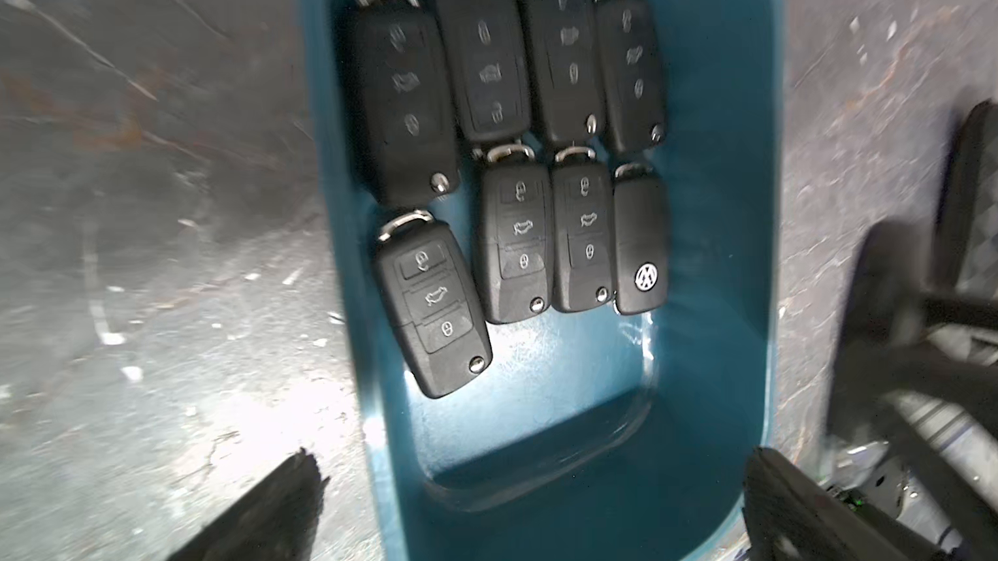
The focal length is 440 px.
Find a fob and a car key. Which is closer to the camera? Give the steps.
Fob: at (430, 298), depth ≈ 16.6 cm
Car key: at (579, 178), depth ≈ 18.7 cm
Compare the depths: 16.6 < 18.7
Closer: fob
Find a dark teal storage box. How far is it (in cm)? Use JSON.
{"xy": [556, 483], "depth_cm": 21.3}
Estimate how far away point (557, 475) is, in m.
0.215
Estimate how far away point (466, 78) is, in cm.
16.0
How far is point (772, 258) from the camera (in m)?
0.178
